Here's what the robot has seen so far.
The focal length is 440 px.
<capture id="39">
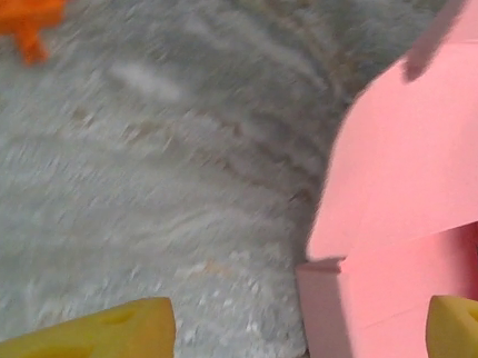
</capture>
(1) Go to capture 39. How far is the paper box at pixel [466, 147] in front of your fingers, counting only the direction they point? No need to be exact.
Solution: approximately 11 cm
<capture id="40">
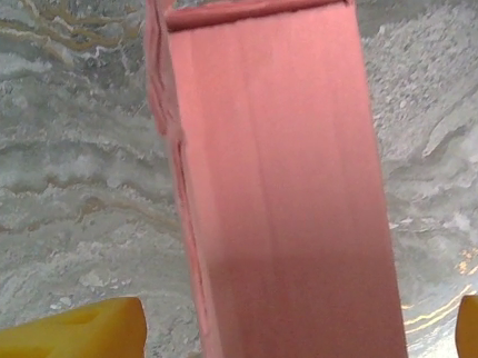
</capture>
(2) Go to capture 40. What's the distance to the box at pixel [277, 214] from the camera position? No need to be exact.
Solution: approximately 8 cm
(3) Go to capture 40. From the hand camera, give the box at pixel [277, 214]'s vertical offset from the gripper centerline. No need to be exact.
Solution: 3 cm up
